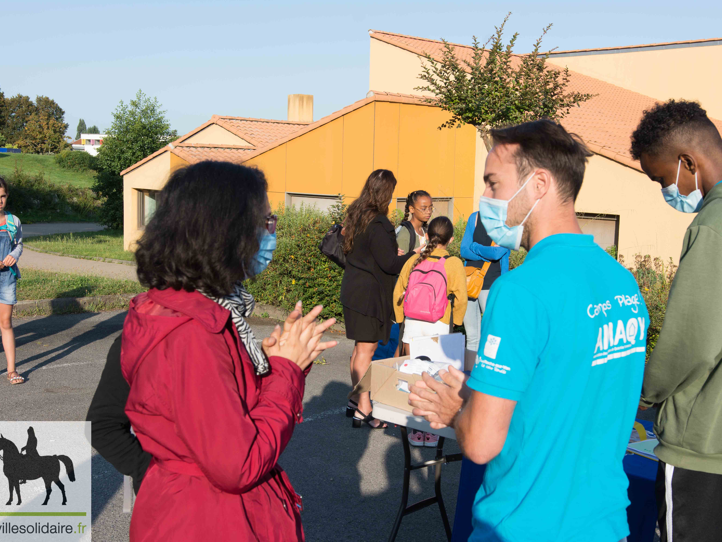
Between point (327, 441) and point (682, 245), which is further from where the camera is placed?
point (327, 441)

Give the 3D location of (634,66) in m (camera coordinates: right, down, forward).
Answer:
(10.75, -8.04, 22.99)

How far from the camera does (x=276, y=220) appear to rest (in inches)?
75.2

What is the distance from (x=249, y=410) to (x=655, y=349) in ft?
4.68

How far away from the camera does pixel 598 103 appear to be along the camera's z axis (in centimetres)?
2061

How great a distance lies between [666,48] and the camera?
21829 mm

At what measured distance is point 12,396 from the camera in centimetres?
618

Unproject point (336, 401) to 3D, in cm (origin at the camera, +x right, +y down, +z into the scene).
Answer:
(-26, 138, 631)

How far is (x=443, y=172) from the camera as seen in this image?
17.5 m

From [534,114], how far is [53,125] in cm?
8140

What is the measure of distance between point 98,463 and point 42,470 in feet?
1.84

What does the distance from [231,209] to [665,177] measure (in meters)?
1.89

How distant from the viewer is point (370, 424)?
5562mm

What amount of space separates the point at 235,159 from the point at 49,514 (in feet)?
9.85

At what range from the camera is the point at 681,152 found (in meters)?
2.41

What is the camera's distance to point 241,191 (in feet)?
5.65

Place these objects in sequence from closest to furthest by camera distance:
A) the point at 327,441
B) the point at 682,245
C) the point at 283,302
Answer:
the point at 682,245 < the point at 327,441 < the point at 283,302

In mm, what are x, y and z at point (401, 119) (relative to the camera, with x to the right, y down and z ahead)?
(1136, -4189, 16382)

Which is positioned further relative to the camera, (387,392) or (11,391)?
(11,391)

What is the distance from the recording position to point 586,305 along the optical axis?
1.64m

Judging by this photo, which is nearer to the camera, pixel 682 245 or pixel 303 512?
pixel 682 245

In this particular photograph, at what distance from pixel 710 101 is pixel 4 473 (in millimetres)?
23914

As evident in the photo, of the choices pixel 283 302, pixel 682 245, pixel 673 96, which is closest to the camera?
pixel 682 245
